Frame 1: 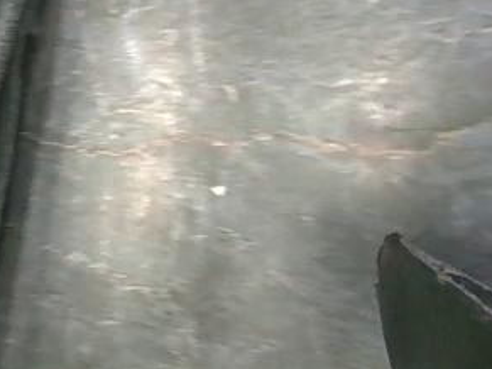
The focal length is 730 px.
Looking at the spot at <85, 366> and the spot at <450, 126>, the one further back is the spot at <85, 366>.
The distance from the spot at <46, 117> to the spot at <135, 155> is 3.7cm.
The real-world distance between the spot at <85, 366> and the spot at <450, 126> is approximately 12.5cm.
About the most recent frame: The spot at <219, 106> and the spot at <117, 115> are 3.3cm apart.
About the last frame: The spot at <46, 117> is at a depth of 21.2cm.
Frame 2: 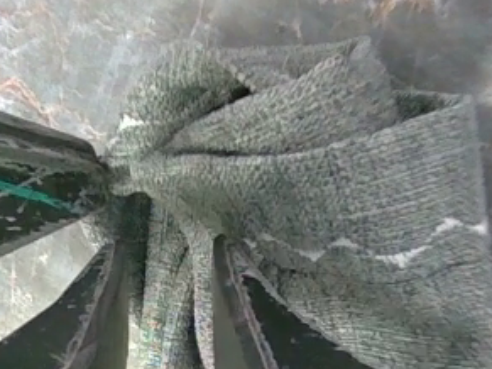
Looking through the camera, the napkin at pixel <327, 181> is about 13.9cm away.
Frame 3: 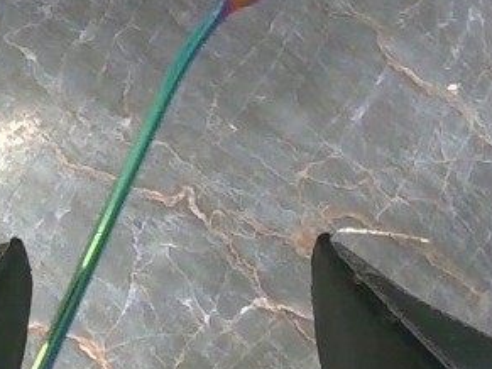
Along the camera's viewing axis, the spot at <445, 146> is 27.4cm out.
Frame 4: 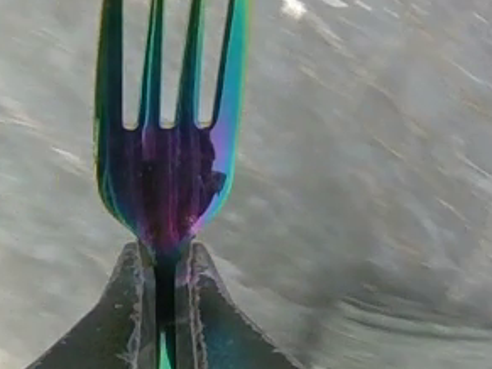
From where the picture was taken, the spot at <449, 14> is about 32.0cm away.
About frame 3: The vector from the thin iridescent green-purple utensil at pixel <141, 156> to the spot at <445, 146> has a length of 11.1cm.
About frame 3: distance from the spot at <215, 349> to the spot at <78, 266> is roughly 5.9cm
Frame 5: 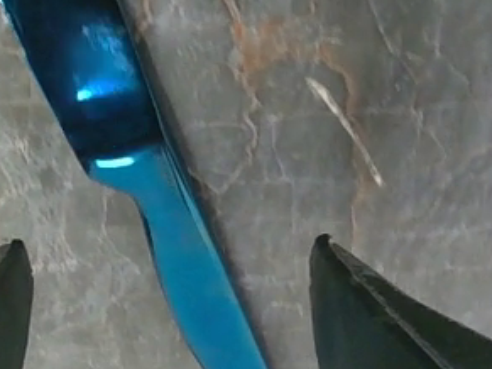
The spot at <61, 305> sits 18.1cm from the camera.
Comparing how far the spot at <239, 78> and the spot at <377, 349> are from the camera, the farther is the spot at <239, 78>.
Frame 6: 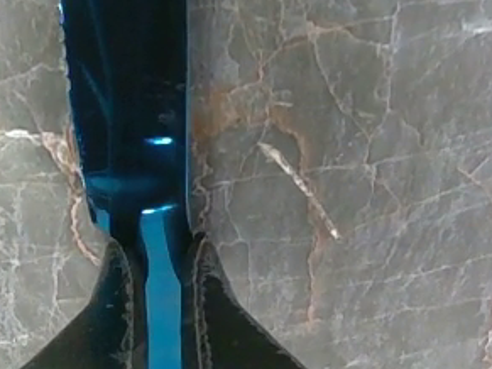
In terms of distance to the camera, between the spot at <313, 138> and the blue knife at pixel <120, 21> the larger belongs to the spot at <313, 138>.
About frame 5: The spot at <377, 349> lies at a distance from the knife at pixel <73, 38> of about 7.5cm.
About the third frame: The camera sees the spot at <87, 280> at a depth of 26.5cm.
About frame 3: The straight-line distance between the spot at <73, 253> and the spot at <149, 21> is 9.0cm.
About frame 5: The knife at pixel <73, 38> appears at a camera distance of 13.0cm.
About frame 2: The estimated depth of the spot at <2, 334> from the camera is 24.5cm.
